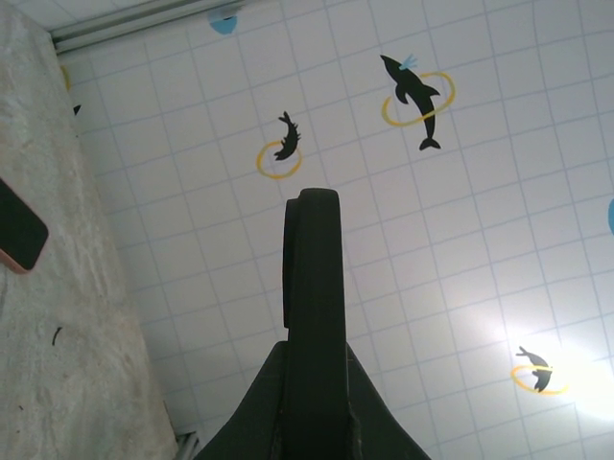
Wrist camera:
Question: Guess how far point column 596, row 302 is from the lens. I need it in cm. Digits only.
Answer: 69.6

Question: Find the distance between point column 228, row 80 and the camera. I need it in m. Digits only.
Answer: 0.656

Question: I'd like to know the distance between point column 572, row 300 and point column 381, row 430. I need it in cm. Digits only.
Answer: 80.9

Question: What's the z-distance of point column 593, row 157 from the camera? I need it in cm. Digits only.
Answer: 67.4

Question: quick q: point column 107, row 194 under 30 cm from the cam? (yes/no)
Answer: no

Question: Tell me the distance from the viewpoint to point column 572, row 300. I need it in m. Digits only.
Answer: 0.695

